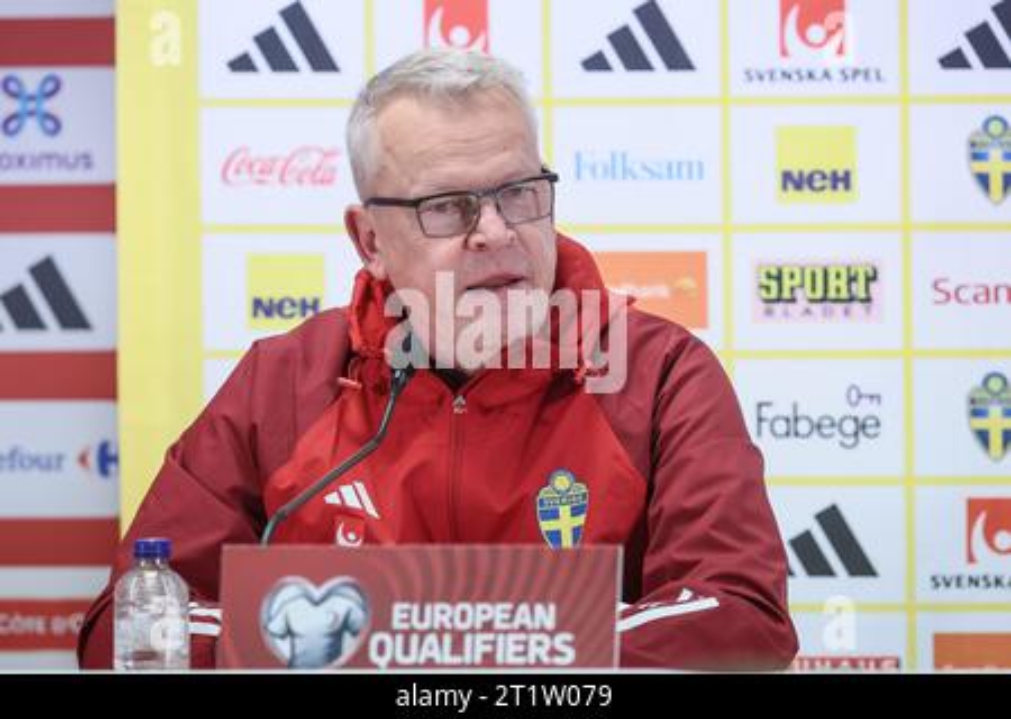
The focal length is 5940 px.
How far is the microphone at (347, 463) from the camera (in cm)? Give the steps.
Edges: (413, 337), (260, 542)
Real size across the view ≈ 16.5 cm
Size in the image = √((413 - 260)² + (542 - 337)²) = 256 px
Distance from the camera = focal length · real size / size in the image = 5940 · 16.5 / 256 = 382.9 cm
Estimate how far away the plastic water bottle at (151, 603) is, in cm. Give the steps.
Edges: (151, 537), (151, 670)
Real size across the view ≈ 8.4 cm
Size in the image = 670 - 537 = 133 px
Distance from the camera = focal length · real size / size in the image = 5940 · 8.4 / 133 = 375.2 cm
